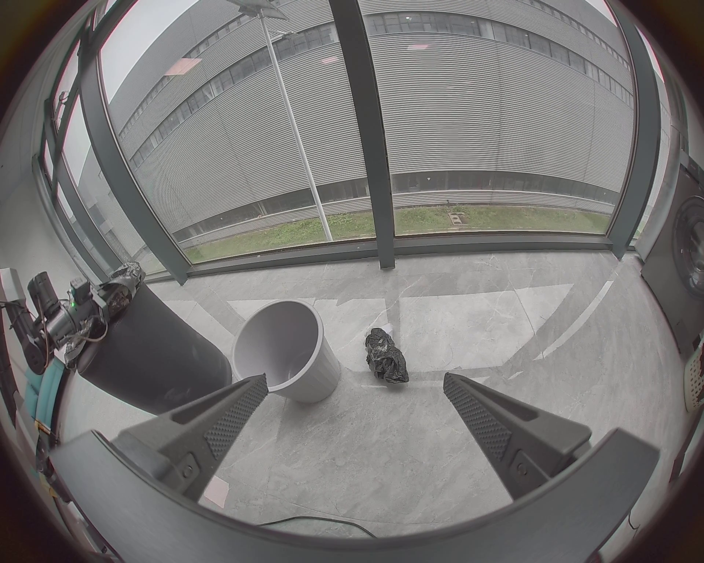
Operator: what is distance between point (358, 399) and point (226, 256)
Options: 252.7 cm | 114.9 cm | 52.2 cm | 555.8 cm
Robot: 114.9 cm
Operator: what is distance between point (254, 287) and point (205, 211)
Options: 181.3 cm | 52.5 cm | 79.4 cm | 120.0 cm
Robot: 52.5 cm
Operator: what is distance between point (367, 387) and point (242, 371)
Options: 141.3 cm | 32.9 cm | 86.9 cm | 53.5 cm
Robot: 32.9 cm
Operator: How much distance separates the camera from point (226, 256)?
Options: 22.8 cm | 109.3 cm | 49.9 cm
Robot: 109.3 cm
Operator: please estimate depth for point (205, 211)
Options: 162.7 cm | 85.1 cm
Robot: 85.1 cm
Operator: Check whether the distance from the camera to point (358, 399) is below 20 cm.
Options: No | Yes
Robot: No
